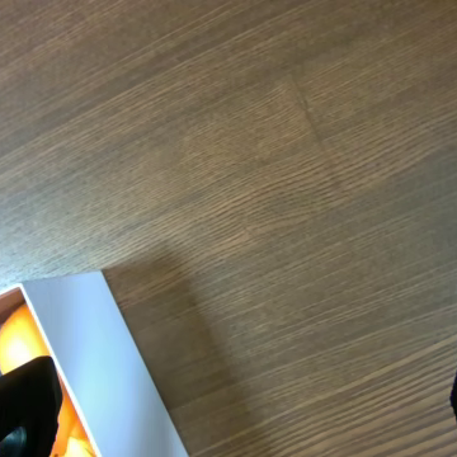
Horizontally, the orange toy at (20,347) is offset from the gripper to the left.
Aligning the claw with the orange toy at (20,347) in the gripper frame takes 0.153m left and 0.102m down.
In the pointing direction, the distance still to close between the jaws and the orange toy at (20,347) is 0.126m.
